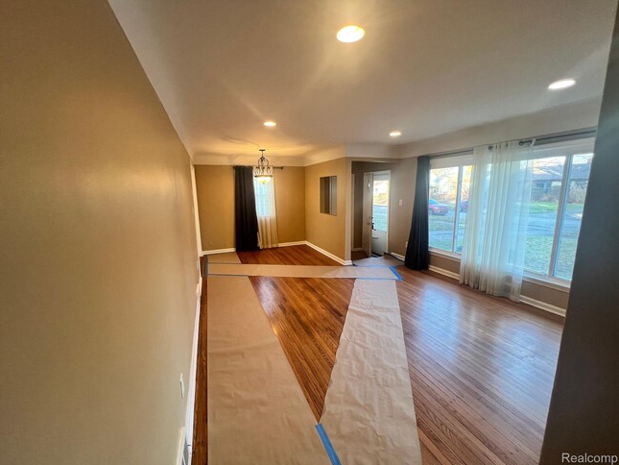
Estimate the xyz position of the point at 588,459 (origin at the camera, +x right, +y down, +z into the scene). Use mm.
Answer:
(806, 655, 725)

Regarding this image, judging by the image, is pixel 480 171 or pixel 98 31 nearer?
pixel 98 31

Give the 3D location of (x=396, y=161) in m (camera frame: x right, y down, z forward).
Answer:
(1.85, -1.49, 5.33)

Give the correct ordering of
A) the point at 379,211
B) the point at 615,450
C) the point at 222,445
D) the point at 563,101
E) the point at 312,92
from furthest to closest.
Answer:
the point at 379,211 → the point at 563,101 → the point at 312,92 → the point at 222,445 → the point at 615,450

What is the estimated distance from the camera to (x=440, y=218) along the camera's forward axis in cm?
470

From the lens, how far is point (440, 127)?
11.6 ft

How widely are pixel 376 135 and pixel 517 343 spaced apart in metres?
3.24

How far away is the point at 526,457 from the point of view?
4.95 feet

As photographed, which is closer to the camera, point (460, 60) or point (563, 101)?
point (460, 60)

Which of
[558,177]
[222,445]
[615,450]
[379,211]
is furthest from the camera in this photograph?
[379,211]

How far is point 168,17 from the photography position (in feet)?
4.00

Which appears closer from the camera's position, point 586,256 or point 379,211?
point 586,256

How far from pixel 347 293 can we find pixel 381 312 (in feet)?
2.40

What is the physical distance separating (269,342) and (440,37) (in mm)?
2812

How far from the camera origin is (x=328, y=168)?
18.3ft

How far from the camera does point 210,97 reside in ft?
7.25

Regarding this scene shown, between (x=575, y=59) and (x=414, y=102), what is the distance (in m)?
1.09

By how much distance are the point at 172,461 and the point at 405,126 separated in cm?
392

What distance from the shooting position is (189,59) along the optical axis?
159 centimetres

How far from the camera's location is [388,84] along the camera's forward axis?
6.61ft

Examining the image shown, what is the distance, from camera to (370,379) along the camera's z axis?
211 cm

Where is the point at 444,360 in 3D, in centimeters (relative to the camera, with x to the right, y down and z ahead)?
(126, 119, 233)

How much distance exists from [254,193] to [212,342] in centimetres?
433
